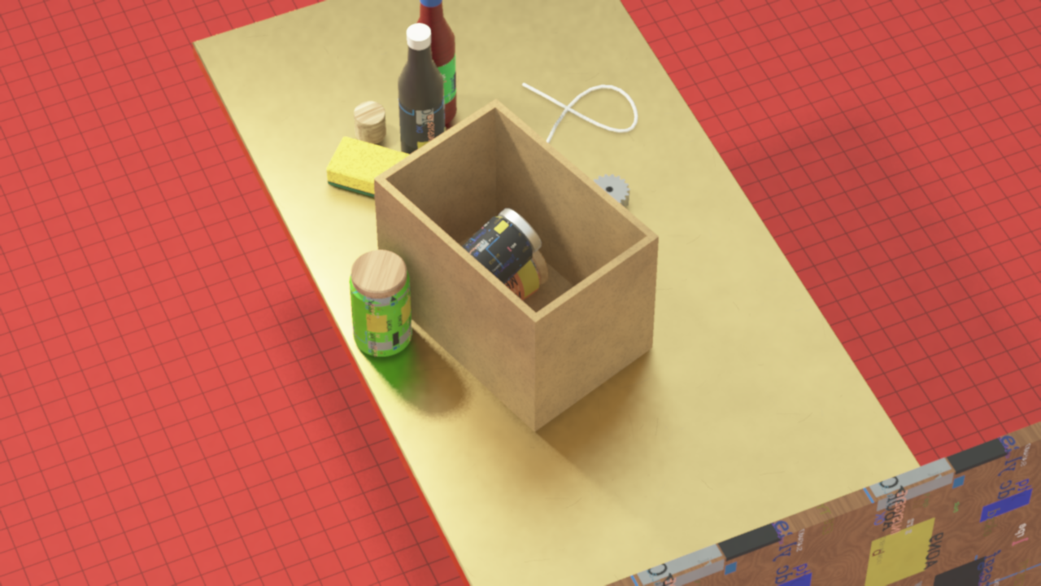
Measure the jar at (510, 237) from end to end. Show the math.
Physical span ~ 7.7 cm
Opposite edges: (483, 265), (526, 222)
Span in pixels = sqrt((526 - 483)**2 + (265 - 222)**2) = 61 px
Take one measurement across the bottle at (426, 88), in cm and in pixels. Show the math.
Physical span ~ 5.9 cm
Opposite edges: (397, 89), (443, 88)
Span in pixels = sqrt((443 - 397)**2 + (89 - 88)**2) = 46 px
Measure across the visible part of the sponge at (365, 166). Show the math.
Physical span ~ 6.9 cm
Opposite edges: (358, 192), (372, 144)
Span in pixels = sqrt((372 - 358)**2 + (192 - 144)**2) = 50 px
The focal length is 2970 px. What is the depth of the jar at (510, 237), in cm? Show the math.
Depth = focal length * physical span / span in pixels = 2970 * 7.7 / 61 = 374.9 cm
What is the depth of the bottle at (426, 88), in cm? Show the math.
Depth = focal length * physical span / span in pixels = 2970 * 5.9 / 46 = 380.9 cm
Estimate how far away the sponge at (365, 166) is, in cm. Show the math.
Depth = focal length * physical span / span in pixels = 2970 * 6.9 / 50 = 409.9 cm
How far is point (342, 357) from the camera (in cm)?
459.2
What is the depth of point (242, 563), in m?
4.35
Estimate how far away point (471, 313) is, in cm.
364.2
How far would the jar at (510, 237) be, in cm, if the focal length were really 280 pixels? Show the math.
Depth = focal length * physical span / span in pixels = 280 * 7.7 / 61 = 35.3 cm
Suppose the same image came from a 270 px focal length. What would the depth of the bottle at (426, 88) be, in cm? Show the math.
Depth = focal length * physical span / span in pixels = 270 * 5.9 / 46 = 34.6 cm
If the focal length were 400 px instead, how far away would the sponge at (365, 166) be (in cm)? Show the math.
Depth = focal length * physical span / span in pixels = 400 * 6.9 / 50 = 55.2 cm
